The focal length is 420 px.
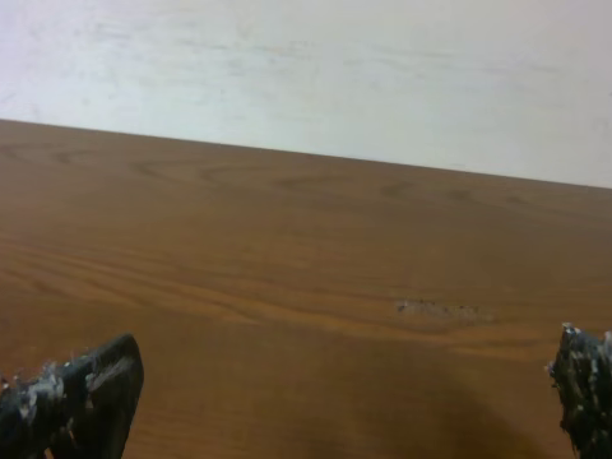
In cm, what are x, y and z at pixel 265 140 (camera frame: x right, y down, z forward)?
(-5.8, -13.2, 62.2)

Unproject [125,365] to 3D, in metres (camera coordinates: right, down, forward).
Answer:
(-0.040, 0.031, 0.097)

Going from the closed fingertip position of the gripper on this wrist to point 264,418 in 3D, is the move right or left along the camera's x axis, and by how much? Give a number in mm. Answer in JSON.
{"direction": "left", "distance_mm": 33}

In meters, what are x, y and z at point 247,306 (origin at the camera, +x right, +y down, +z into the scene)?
(-0.047, 0.063, 0.346)

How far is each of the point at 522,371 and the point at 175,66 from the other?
0.564 meters

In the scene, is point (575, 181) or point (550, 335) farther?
point (575, 181)

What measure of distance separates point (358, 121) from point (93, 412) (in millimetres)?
545

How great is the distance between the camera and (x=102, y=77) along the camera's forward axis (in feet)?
2.038

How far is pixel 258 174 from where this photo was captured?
55.4 cm

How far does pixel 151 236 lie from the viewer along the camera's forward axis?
42.6 cm

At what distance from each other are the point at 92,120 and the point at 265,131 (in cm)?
27.2

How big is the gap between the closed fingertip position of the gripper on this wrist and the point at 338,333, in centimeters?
23.3

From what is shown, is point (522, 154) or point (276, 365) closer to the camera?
point (276, 365)

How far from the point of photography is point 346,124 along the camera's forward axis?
58.8 cm

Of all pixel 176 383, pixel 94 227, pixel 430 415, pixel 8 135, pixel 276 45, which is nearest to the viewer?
pixel 430 415

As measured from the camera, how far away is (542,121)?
1.763ft

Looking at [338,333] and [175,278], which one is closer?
[338,333]

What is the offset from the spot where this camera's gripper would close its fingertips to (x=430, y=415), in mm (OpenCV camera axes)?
(74, 86, 168)

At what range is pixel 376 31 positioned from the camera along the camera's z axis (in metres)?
0.523

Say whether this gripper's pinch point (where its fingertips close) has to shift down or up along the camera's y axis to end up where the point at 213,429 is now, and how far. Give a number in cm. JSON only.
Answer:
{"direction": "down", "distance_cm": 8.7}

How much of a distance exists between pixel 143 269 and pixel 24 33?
1.511 feet

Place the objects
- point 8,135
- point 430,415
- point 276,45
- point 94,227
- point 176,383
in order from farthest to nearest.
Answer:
1. point 8,135
2. point 276,45
3. point 94,227
4. point 176,383
5. point 430,415

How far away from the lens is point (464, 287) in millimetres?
369

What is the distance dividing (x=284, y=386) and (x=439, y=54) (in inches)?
17.78

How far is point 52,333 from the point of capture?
0.319 m

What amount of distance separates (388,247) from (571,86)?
1.135 ft

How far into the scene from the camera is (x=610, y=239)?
0.445 m
